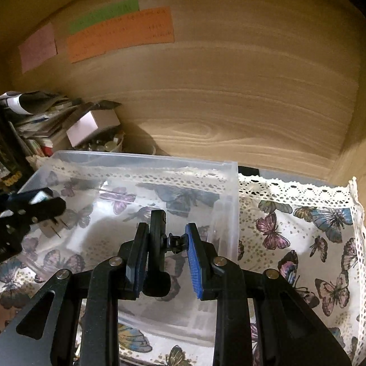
Work out how far the butterfly-print cloth seen at 311,225 is from the camera's viewpoint.
[1] 5 cm
[2] 19 cm
[3] 10 cm
Answer: 2
Verify: point 91,88 has smaller depth from the camera than point 222,48.
[1] Yes
[2] No
Answer: 2
How far from the camera would you say the wooden back wall seen at 226,99 is?
[1] 24 cm
[2] 12 cm
Answer: 1
Point 68,212 is how far from the camera?
[1] 12 cm
[2] 22 cm
[3] 40 cm
[4] 73 cm
Answer: 2
Of the two, point 183,135 and point 74,210, which is closest to the camera?
[1] point 183,135
[2] point 74,210
Answer: 2
So how far away from us is point 170,91 in this picture?
[1] 13 cm
[2] 46 cm
[3] 86 cm
[4] 25 cm
Answer: 4
How far from the camera would you say point 173,189 is?
[1] 25 cm
[2] 47 cm
Answer: 1
